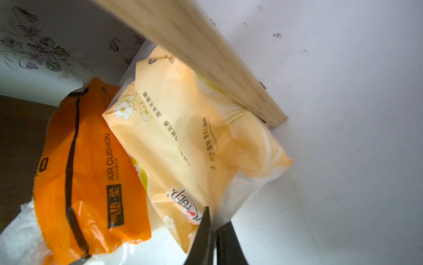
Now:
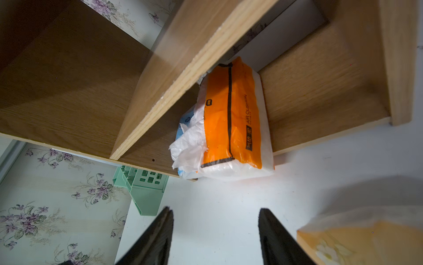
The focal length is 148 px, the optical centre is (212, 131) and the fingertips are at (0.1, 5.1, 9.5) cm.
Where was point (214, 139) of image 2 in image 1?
[55, 231]
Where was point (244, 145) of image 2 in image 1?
[104, 224]
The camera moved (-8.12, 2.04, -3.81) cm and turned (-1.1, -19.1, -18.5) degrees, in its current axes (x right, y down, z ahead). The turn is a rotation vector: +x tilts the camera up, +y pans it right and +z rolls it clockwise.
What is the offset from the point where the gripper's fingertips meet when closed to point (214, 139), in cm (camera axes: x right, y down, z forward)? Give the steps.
In image 1: (55, 231)
Lens distortion: small
With the camera's turn undone = (55, 231) rotated by (1.1, 19.1, 18.5) degrees = (119, 169)
Shift in x = 119 − 214 = -95 px
Pixels from centre = 119 − 212 = -93 px
Depth = (focal length × move right − pixels from centre × move ahead) ÷ shift = (148 × (-8.12) − (-93) × (-3.81)) ÷ (-95) = (-1201.76 − 354.33) ÷ (-95) = -1556.09 ÷ (-95) = 16.4 cm
Right of the camera = (x − centre x) × depth ÷ focal length = (214 − 212) × 16.4 ÷ 148 = 0.2 cm
Down from the camera = (y − centre y) × depth ÷ focal length = (139 − 131) × 16.4 ÷ 148 = 0.9 cm
Offset = (right, down, depth) − fingertips = (0.2, 0.9, 16.4) − (0.1, 5.1, 9.5) = (0.1, -4.2, 6.9) cm
Would closing now pinch that exact spot? no
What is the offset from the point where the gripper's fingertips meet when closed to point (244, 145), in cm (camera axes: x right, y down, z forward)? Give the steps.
In image 1: (104, 224)
Lens distortion: small
With the camera's turn undone = (104, 224) rotated by (1.1, 19.1, 18.5) degrees = (149, 180)
Shift in x = 149 − 244 = -95 px
Pixels from centre = 149 − 212 = -63 px
Depth = (focal length × move right − pixels from centre × move ahead) ÷ shift = (148 × (-8.12) − (-63) × (-3.81)) ÷ (-95) = (-1201.76 − 240.03) ÷ (-95) = -1441.79 ÷ (-95) = 15.2 cm
Right of the camera = (x − centre x) × depth ÷ focal length = (244 − 212) × 15.2 ÷ 148 = 3.3 cm
Down from the camera = (y − centre y) × depth ÷ focal length = (145 − 131) × 15.2 ÷ 148 = 1.4 cm
Offset = (right, down, depth) − fingertips = (3.3, 1.4, 15.2) − (0.1, 5.1, 9.5) = (3.2, -3.7, 5.7) cm
Would closing now pinch that exact spot? no
